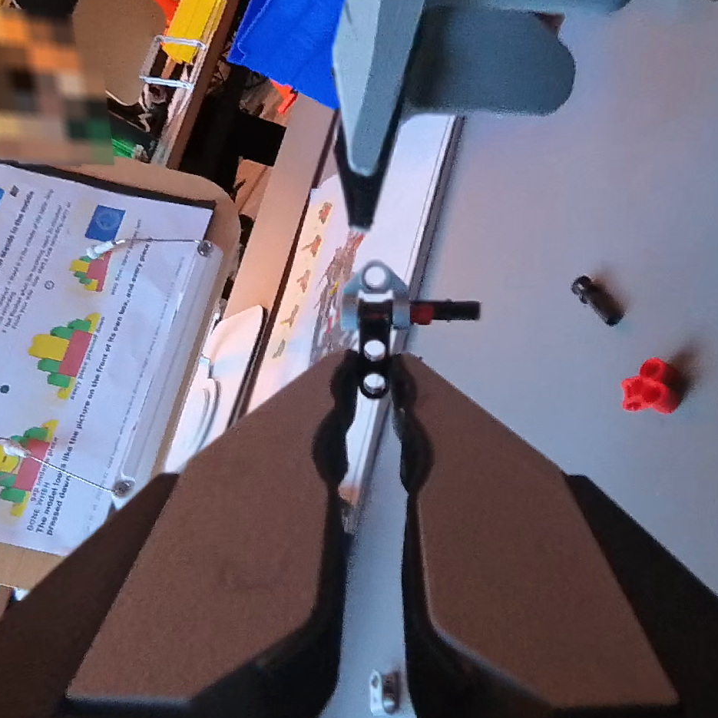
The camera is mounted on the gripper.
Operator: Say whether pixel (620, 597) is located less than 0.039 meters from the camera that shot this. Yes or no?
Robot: No
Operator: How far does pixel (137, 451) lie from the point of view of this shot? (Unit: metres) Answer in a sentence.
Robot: By my estimate, pixel (137, 451) is 0.424 meters from the camera.
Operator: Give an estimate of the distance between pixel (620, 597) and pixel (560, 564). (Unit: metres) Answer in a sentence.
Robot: The distance from pixel (620, 597) to pixel (560, 564) is 0.008 meters.
